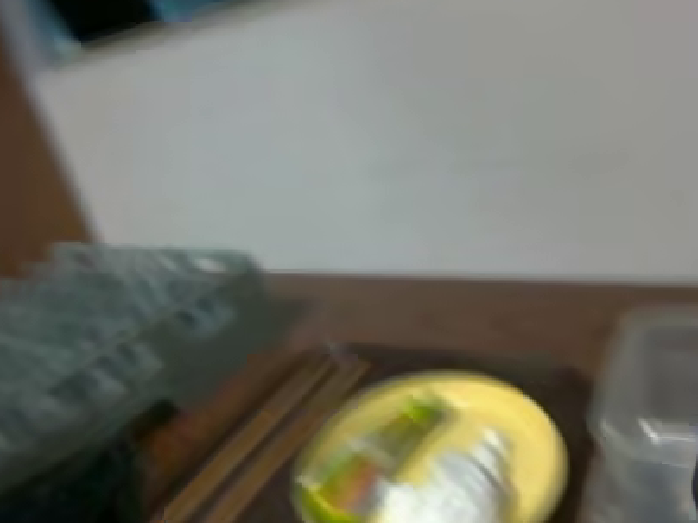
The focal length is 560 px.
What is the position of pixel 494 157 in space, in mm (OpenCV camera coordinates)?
(163, -115, 614)

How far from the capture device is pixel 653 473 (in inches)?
10.26

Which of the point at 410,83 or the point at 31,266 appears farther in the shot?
the point at 31,266

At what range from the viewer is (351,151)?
714 millimetres

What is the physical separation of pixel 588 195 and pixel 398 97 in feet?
0.791

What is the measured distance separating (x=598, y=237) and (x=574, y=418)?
256mm

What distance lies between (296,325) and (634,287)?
0.384 metres

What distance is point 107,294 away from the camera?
0.834 meters

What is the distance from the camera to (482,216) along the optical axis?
65.2 cm

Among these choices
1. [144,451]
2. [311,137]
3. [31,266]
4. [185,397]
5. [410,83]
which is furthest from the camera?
[31,266]

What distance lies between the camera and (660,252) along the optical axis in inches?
21.92

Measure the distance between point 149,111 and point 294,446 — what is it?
0.614 m

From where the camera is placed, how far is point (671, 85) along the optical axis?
1.610 feet

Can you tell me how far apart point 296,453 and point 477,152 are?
1.229 feet

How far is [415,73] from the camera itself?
2.047ft

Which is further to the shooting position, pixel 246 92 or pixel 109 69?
pixel 109 69

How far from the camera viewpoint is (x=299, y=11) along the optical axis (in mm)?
671

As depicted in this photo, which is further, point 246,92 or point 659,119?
point 246,92

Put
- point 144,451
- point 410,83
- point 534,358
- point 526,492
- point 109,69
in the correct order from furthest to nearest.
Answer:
point 109,69 → point 410,83 → point 144,451 → point 534,358 → point 526,492

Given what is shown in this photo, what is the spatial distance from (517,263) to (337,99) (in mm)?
294

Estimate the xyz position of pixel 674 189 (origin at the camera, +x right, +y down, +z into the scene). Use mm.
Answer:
(323, -72, 525)

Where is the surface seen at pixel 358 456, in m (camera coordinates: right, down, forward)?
(0.008, 0.148, 0.421)

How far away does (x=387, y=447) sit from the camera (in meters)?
0.424
